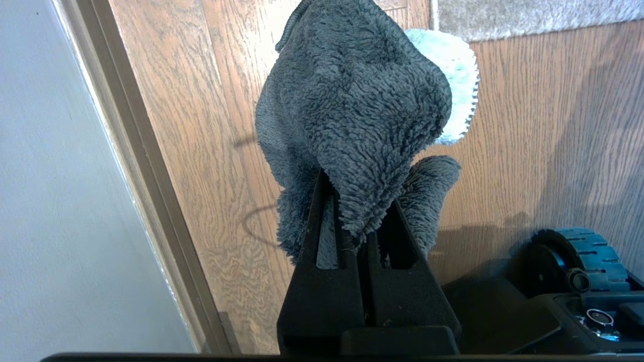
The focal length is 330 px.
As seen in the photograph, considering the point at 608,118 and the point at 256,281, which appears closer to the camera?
the point at 608,118

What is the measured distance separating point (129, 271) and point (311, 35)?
0.43 meters

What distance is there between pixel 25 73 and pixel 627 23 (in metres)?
0.68

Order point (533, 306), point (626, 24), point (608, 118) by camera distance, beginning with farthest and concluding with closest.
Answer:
point (608, 118) → point (626, 24) → point (533, 306)

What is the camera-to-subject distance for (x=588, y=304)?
0.36 meters

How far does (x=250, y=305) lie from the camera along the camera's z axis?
0.62m

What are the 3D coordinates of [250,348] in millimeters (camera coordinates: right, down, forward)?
(-144, 327, 665)

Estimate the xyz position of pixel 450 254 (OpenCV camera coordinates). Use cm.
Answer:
(22.0, 11.6, 56.0)

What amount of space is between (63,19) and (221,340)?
1.834 feet

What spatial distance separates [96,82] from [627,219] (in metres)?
0.79

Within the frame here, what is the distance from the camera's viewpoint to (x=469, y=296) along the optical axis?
1.712 ft

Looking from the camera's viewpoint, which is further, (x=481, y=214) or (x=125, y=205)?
(x=481, y=214)

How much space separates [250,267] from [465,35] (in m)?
0.48

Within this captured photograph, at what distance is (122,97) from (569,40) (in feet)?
1.91

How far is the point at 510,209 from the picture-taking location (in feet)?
1.71

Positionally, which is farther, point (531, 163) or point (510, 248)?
point (510, 248)

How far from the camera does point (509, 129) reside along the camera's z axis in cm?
46.8

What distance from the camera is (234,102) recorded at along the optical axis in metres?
0.46

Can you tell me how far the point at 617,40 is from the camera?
0.42m

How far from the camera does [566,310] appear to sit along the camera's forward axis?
349mm

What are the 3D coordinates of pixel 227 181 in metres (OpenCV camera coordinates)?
(-0.146, -0.009, 0.514)

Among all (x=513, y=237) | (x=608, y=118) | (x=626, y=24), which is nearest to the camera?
(x=626, y=24)

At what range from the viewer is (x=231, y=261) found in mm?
577
